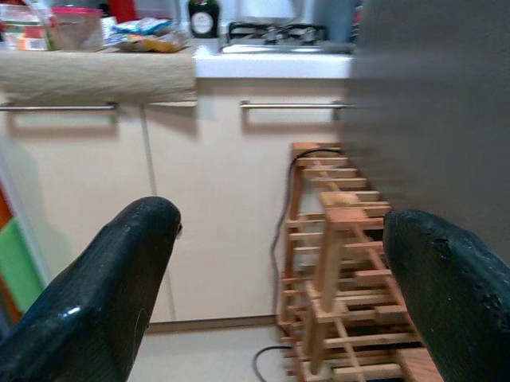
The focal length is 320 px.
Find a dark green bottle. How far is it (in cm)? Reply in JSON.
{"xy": [199, 27], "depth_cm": 94.5}
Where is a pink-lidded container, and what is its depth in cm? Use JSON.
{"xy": [78, 24], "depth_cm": 55.9}
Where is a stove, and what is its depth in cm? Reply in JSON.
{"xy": [305, 33], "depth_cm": 74.1}
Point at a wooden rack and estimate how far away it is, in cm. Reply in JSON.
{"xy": [344, 318], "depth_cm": 53.4}
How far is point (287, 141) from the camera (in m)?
0.68
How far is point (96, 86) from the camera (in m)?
0.57
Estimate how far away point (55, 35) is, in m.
0.56
